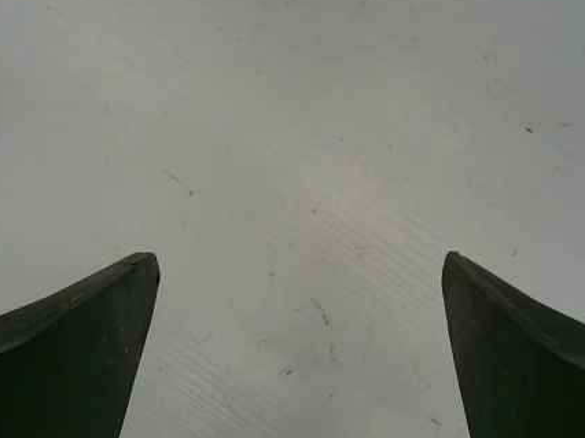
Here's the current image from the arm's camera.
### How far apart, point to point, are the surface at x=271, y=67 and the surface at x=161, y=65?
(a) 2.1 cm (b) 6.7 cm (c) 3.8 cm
(b)

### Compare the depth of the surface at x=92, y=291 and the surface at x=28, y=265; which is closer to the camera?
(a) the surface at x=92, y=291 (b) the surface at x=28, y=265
(a)

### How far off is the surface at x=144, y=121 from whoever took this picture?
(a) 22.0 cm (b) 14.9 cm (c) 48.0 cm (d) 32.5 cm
(d)

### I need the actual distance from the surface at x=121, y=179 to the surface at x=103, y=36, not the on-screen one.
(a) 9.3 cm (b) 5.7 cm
(a)

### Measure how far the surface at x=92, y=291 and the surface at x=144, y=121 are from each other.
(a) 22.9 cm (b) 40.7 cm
(a)

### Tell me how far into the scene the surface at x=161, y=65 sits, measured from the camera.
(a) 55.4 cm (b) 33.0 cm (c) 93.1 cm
(b)

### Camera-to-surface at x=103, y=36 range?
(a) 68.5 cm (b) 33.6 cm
(b)

